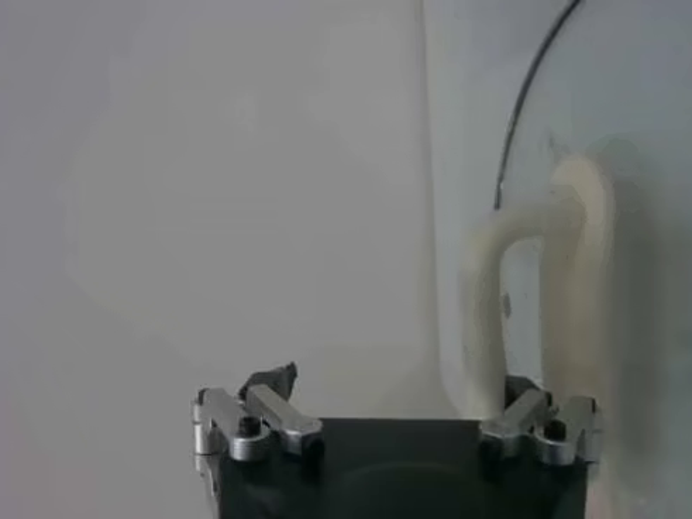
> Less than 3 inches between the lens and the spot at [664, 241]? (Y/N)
N
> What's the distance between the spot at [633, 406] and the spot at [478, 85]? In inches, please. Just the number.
9.1
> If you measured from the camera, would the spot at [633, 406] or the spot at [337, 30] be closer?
spot at [633, 406]
